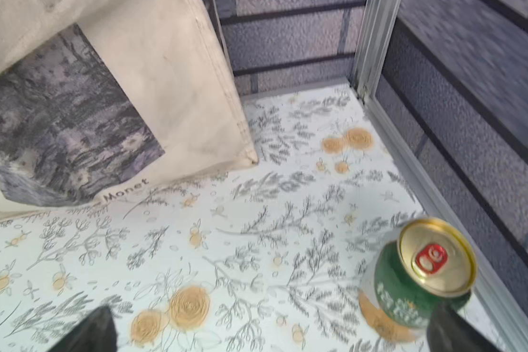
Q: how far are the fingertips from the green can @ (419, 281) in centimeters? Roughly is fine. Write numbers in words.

sixteen centimetres

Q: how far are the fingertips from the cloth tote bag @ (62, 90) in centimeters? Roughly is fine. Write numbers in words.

twenty-two centimetres

